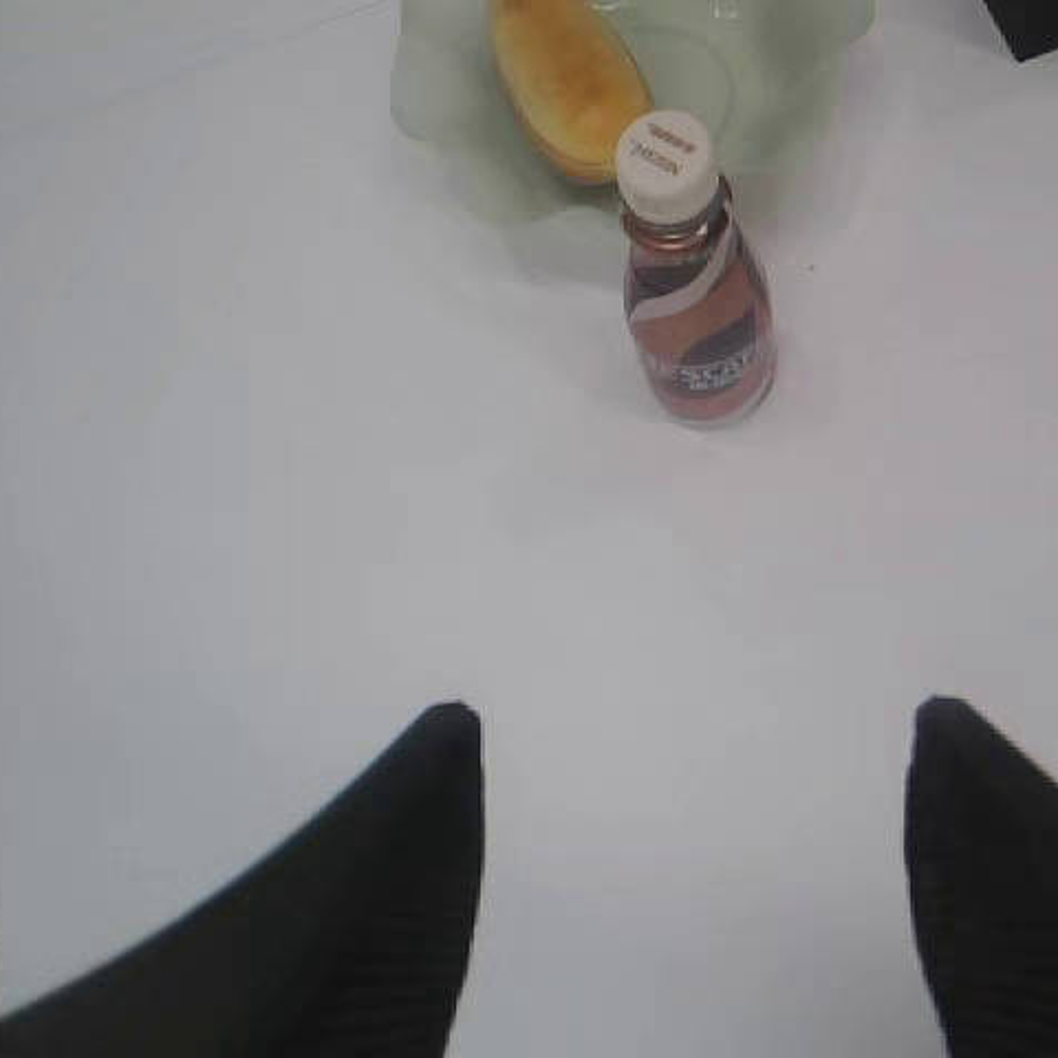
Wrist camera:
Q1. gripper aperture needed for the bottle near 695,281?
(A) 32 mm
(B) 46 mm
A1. B

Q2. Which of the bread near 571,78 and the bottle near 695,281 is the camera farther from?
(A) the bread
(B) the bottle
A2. A

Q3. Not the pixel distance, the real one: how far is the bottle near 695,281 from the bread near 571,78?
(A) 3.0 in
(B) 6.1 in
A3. B

